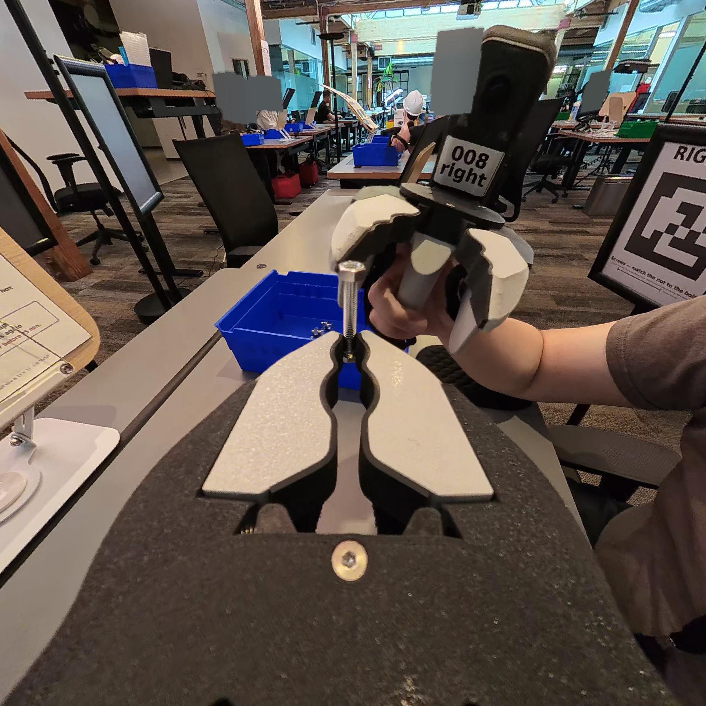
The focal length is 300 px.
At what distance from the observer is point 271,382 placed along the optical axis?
0.095 metres

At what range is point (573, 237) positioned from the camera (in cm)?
292.9

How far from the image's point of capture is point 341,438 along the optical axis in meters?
0.416

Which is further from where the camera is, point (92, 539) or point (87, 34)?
point (87, 34)

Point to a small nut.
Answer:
(348,357)

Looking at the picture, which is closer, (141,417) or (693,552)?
(693,552)

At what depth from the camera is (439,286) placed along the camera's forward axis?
23.3 centimetres

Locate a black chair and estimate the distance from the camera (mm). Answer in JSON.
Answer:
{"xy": [229, 198], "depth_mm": 1318}

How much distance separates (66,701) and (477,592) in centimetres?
5.5

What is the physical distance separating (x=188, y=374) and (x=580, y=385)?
1.913 feet

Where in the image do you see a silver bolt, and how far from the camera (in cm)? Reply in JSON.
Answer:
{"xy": [349, 306], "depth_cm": 12.3}

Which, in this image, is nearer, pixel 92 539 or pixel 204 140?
pixel 92 539

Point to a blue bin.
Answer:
(267, 324)

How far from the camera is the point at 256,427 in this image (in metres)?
0.078

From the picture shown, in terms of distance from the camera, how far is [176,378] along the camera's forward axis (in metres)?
0.516

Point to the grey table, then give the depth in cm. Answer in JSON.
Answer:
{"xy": [114, 382], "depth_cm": 50.8}

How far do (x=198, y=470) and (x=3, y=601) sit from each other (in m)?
0.421

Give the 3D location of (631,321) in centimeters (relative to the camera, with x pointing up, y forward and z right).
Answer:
(3.4, 31.7, 29.9)

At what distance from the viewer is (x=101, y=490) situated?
363 millimetres

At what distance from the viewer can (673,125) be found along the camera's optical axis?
523 millimetres

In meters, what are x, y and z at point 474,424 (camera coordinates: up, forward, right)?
(-0.020, 0.081, 0.033)

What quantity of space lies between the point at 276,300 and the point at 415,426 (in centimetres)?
58.9

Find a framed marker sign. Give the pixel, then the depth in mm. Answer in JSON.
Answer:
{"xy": [668, 237], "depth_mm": 568}
